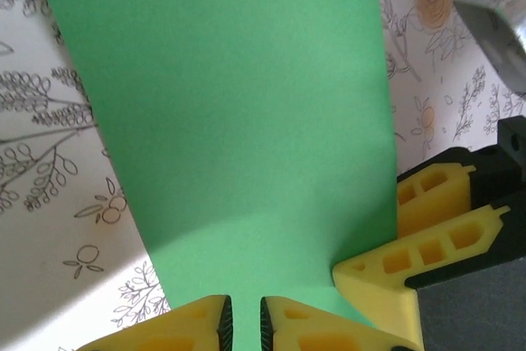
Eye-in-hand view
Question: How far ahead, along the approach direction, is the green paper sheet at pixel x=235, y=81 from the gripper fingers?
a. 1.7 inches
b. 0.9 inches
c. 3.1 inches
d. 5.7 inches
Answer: a

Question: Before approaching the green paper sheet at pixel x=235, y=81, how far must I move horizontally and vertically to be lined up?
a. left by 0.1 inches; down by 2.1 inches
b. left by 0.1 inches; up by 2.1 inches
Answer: b

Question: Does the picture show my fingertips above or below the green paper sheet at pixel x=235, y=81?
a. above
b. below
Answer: b

